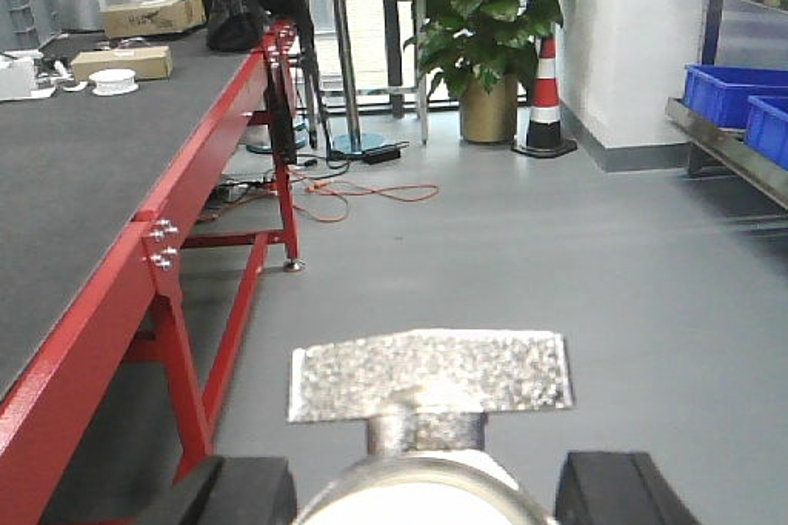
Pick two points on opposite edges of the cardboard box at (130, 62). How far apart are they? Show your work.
Physical size ≈ 25.1 cm
Edges: (71, 64), (171, 62)
Size in the image = √((171 − 71)² + (64 − 62)²) = 100 px
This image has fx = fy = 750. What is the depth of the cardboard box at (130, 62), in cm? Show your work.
Distance = focal length × physical size ÷ size in the image = 750 × 25.1 ÷ 100 = 188.2 cm
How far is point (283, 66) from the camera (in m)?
2.399
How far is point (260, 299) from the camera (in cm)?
239.6
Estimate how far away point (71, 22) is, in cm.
256.5
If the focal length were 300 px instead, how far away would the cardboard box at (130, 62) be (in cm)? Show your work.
Distance = focal length × physical size ÷ size in the image = 300 × 25.1 ÷ 100 = 75.3 cm
